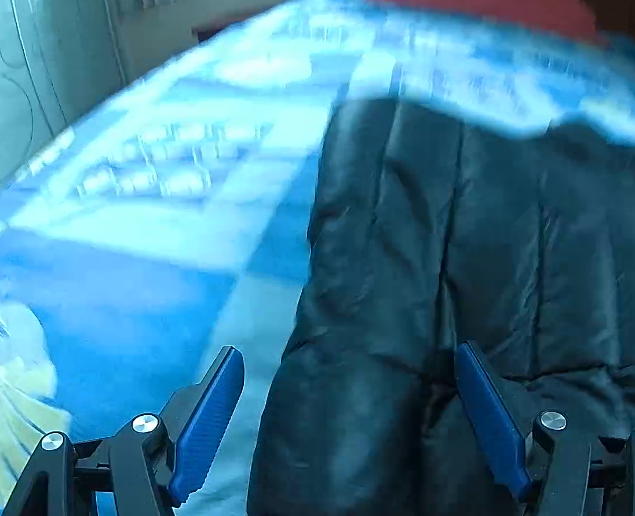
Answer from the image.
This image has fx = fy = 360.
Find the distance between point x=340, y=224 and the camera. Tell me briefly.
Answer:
From the viewpoint of this photo, point x=340, y=224 is 16.4cm away.
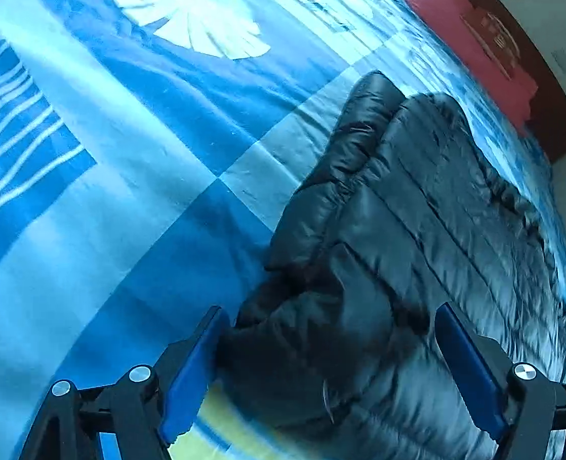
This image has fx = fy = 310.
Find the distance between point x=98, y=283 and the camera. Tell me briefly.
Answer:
From the viewpoint of this photo, point x=98, y=283 is 10.2cm away.
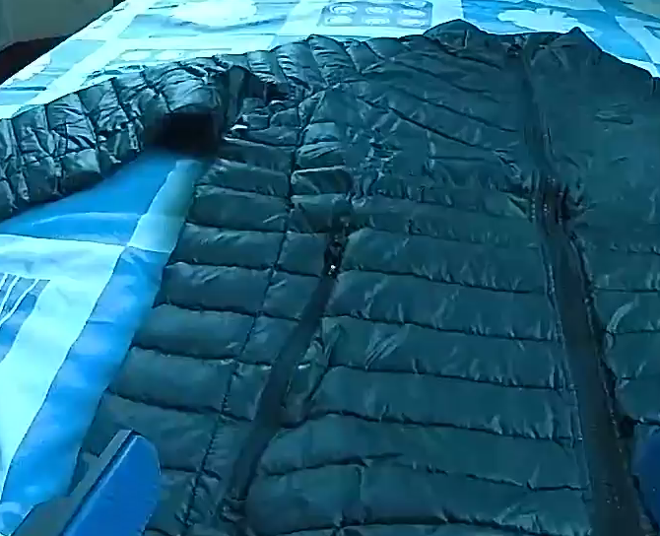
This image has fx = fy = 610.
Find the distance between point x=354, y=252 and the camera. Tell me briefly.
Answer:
From the viewpoint of this photo, point x=354, y=252 is 38.7cm away.
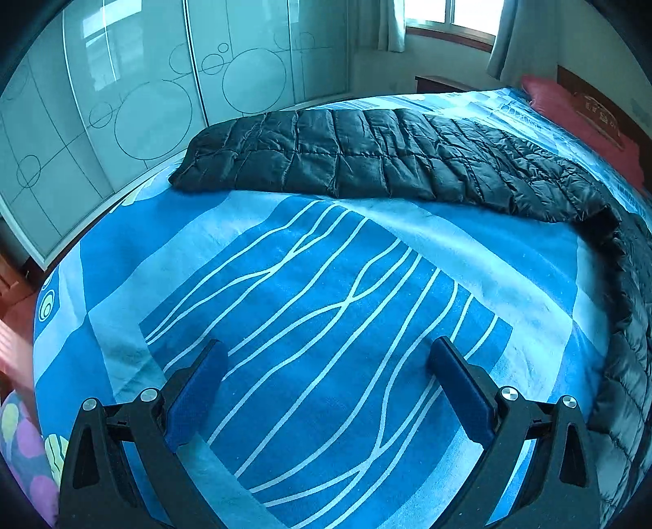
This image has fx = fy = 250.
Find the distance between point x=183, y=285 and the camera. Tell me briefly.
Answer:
From the viewpoint of this photo, point x=183, y=285 is 12.2cm away.
